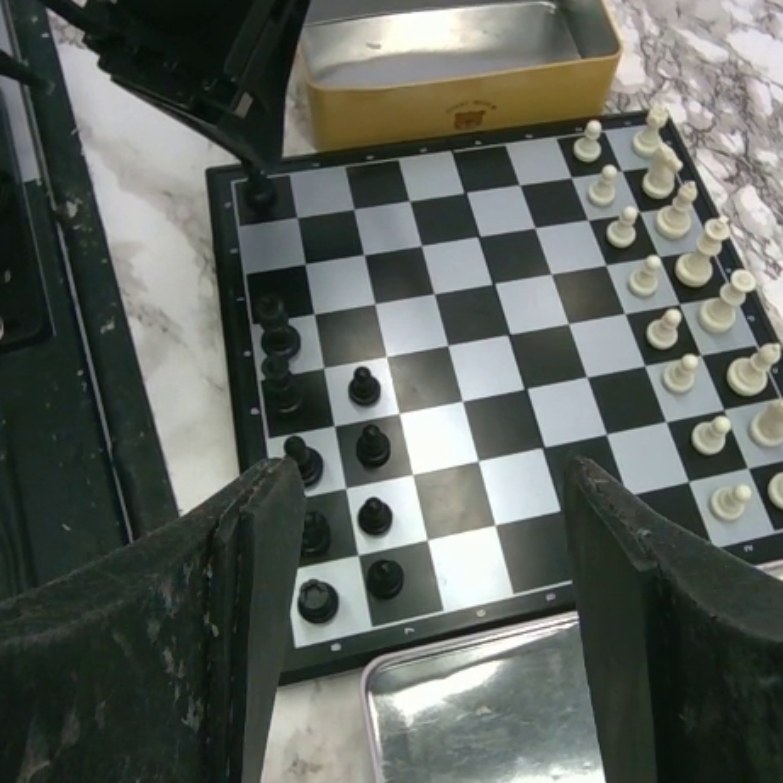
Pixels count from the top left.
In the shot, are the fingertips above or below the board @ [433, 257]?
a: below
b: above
a: below

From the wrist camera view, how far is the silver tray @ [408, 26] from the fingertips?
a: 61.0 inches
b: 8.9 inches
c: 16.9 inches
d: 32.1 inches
c: 16.9 inches

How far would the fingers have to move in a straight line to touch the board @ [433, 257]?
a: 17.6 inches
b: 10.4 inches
b: 10.4 inches

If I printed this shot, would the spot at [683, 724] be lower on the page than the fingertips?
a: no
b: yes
b: yes

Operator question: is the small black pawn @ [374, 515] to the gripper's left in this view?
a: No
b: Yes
b: Yes

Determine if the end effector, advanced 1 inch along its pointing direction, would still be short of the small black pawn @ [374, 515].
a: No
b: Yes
b: Yes

